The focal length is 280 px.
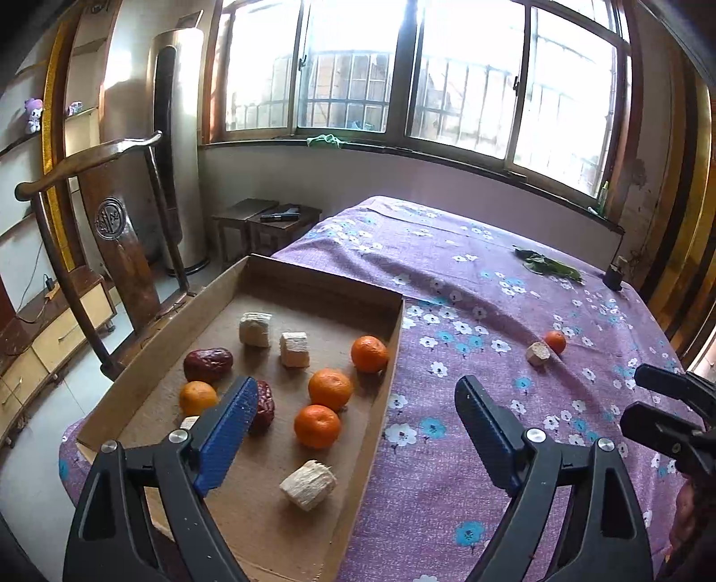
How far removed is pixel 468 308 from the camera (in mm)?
364

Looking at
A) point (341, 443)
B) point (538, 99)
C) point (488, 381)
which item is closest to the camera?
point (341, 443)

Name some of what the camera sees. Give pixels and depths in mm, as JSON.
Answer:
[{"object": "cardboard tray", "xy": [394, 340], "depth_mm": 276}]

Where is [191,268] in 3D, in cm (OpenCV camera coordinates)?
(-117.3, -23.7, 168.6)

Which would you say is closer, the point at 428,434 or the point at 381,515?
the point at 381,515

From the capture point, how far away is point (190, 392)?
17.5 centimetres

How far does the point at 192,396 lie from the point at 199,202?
1874 millimetres

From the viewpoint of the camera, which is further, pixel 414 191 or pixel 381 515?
pixel 414 191

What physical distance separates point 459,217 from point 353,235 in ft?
1.25

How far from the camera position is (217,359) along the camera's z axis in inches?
8.37

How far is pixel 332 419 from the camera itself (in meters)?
0.19

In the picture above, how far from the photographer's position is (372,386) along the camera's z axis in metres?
0.25

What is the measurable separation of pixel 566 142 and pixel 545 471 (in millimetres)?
1749

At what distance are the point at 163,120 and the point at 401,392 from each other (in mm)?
1836

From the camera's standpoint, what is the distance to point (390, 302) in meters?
0.32

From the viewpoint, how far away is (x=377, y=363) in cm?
24.8

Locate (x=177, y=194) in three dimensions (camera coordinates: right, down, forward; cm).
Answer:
(-113.3, -67.6, 136.5)

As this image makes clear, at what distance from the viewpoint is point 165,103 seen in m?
0.99
